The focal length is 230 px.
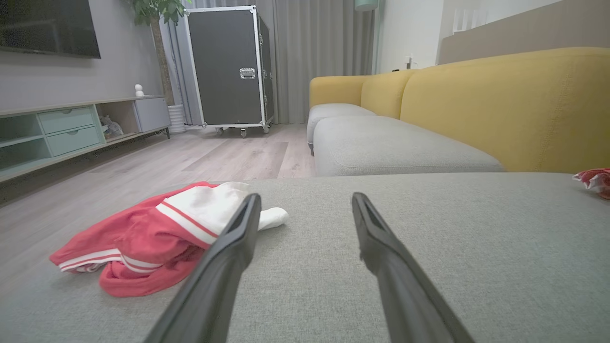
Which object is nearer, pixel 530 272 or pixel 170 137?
pixel 530 272

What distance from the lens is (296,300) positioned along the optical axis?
0.724 feet

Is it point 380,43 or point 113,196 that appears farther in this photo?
point 380,43

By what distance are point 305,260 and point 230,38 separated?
8.831 ft

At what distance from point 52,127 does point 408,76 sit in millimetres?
2434

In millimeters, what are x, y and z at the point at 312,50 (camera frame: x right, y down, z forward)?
(109, -1924, 3372)

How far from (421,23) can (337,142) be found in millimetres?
1752

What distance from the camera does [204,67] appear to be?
2427 mm

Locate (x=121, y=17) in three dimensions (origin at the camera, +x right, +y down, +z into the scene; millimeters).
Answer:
(-1991, -1784, 2404)

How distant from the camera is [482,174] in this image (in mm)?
490

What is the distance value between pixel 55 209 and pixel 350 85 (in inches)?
108.27

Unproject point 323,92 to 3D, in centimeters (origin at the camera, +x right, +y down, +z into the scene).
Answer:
(22.7, -107.6, 279.8)

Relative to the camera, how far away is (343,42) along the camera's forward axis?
3344mm

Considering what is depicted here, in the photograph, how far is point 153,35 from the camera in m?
2.701

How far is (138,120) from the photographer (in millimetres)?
2254

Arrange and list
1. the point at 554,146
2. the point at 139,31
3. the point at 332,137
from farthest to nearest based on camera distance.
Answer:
the point at 139,31
the point at 332,137
the point at 554,146

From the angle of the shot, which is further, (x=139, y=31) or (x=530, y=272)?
(x=139, y=31)

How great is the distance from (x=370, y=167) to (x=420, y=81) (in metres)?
1.037

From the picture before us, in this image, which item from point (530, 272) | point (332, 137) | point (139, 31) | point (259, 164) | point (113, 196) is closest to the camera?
point (530, 272)

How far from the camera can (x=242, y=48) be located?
237.5 cm

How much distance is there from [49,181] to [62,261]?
79.65 inches

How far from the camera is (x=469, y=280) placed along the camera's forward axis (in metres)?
0.233

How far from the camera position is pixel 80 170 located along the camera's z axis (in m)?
1.754
